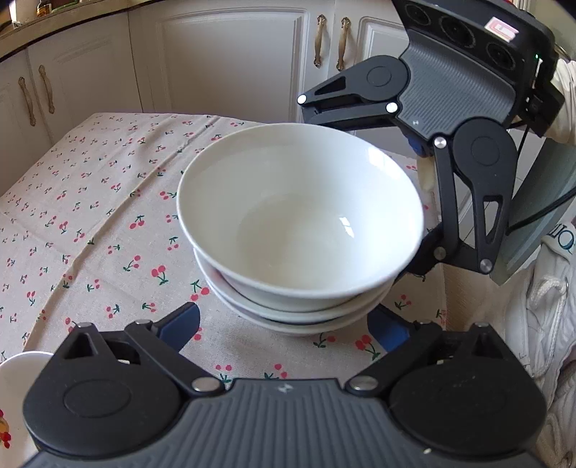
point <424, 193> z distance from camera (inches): 10.0
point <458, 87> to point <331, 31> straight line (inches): 21.1
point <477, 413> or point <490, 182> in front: point <477, 413>
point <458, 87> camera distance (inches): 4.6
